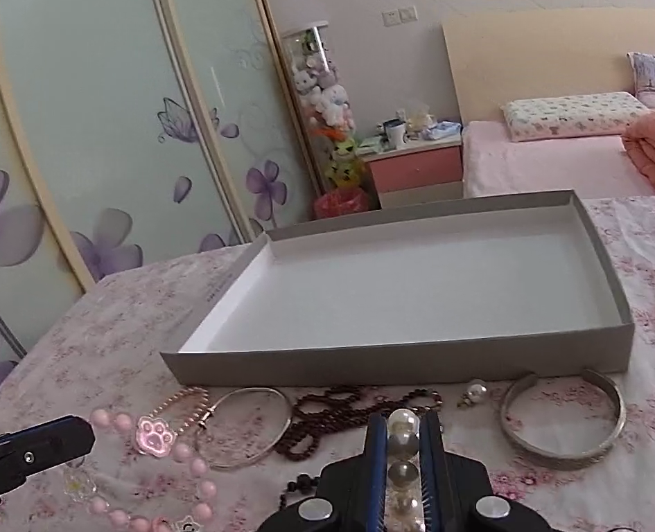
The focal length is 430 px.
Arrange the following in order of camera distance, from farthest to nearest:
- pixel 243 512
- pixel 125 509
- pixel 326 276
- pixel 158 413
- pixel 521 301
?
1. pixel 326 276
2. pixel 158 413
3. pixel 521 301
4. pixel 125 509
5. pixel 243 512

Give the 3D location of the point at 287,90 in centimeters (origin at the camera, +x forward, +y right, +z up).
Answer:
(225.6, -24.9, 98.2)

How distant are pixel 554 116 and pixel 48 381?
1.847 meters

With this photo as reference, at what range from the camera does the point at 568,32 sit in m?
1.637

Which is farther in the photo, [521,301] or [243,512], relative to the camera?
[521,301]

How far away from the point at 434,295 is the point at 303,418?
14.0 cm

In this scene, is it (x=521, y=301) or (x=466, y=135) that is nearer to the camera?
(x=521, y=301)

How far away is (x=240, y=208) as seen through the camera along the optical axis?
5.774ft

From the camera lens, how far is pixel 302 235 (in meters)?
0.464

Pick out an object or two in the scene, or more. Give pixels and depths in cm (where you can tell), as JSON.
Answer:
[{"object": "wide silver cuff", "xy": [564, 423], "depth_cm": 18.3}, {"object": "white pearl bracelet", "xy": [403, 424]}]

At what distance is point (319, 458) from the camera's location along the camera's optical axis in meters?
0.221

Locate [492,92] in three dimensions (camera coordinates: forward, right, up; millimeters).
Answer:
(1909, 782, 895)

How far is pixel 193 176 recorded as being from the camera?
1.557 meters

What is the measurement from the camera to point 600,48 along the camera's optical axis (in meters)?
1.603

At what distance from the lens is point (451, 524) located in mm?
62

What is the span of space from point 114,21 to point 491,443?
1.605m

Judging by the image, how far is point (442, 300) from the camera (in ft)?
1.020

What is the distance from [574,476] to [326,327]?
0.703ft
